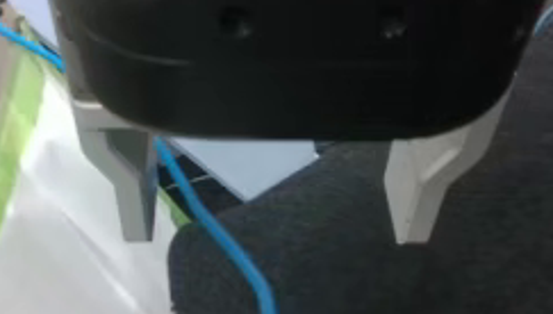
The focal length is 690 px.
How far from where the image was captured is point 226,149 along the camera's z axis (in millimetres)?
919

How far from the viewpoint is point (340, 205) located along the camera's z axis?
773 millimetres

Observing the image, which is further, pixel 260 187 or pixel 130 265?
pixel 260 187

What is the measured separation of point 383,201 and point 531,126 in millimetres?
166

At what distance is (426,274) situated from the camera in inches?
27.20

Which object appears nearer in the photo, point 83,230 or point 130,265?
point 83,230

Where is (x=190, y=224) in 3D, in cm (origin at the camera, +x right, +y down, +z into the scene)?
(-11.0, 8.5, 86.9)

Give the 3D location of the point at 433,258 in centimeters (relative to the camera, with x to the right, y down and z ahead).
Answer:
(15.5, 10.1, 69.7)

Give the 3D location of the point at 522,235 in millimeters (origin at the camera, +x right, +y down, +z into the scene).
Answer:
(232, 75, 675)

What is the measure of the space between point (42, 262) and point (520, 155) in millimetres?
475

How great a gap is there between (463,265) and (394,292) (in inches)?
2.79

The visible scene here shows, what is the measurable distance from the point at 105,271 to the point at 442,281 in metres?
0.324

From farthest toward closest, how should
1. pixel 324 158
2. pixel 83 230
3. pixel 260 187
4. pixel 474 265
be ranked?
pixel 260 187 > pixel 324 158 > pixel 474 265 > pixel 83 230

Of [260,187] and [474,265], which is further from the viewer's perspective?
[260,187]

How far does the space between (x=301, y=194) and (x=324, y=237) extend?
8.0 cm

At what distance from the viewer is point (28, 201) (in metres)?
0.549

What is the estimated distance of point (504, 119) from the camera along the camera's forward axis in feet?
2.477

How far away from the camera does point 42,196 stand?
57.2 centimetres

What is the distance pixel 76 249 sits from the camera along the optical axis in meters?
0.597

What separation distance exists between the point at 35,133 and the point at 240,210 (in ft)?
1.039

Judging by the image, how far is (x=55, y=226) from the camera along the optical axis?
575 millimetres

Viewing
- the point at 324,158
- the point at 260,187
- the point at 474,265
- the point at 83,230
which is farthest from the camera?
the point at 260,187

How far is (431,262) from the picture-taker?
0.696 m
